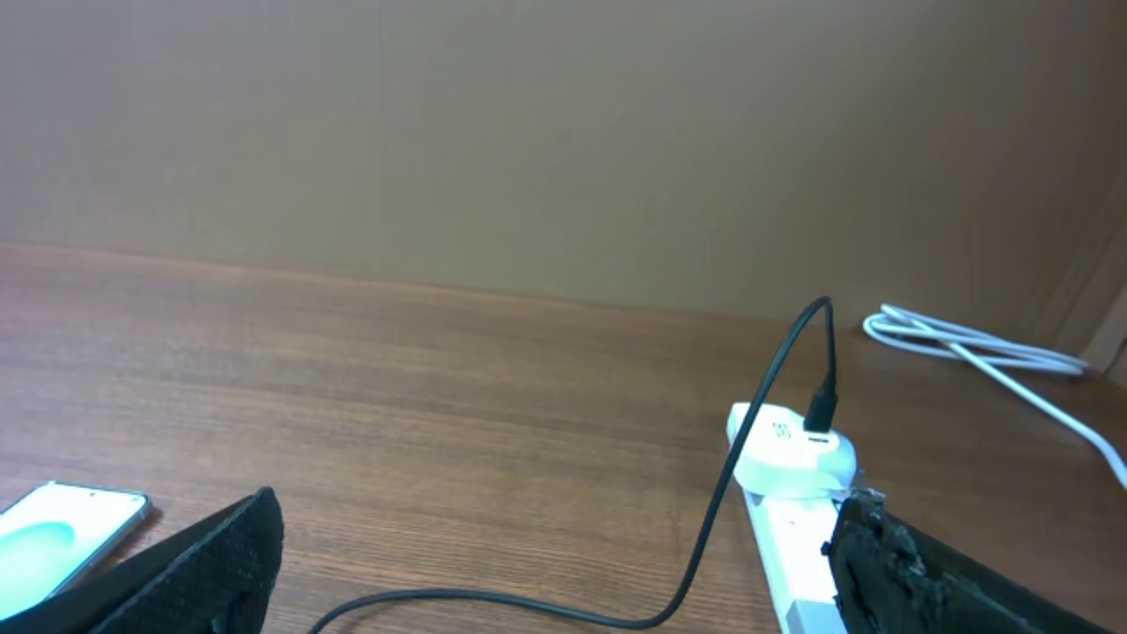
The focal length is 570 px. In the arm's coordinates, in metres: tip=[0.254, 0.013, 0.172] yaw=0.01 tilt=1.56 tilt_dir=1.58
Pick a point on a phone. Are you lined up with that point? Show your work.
Phone: at (64, 525)
Where the gripper would land if it went straight down: below the picture
Gap right in the picture ≈ -0.246 m
Gap up in the picture ≈ 0.150 m
Picture right, in the arm's axes = (cos(yaw), sin(yaw)) = (cos(0.01), sin(0.01)) = (1.000, 0.010)
Picture up, in the arm's axes = (-sin(yaw), cos(yaw)) = (-0.010, 1.000)
Move = gap right * picture right + gap up * picture up = -0.246 * (1.000, 0.010) + 0.150 * (-0.010, 1.000) = (-0.247, 0.148) m
Goal = tip + move = (0.254, 0.013) + (-0.247, 0.148) = (0.007, 0.161) m
Length of the move = sqrt((-0.247)^2 + 0.148^2) = 0.288 m
Lined up (within 0.02 m)? 0.288 >= 0.02, so no
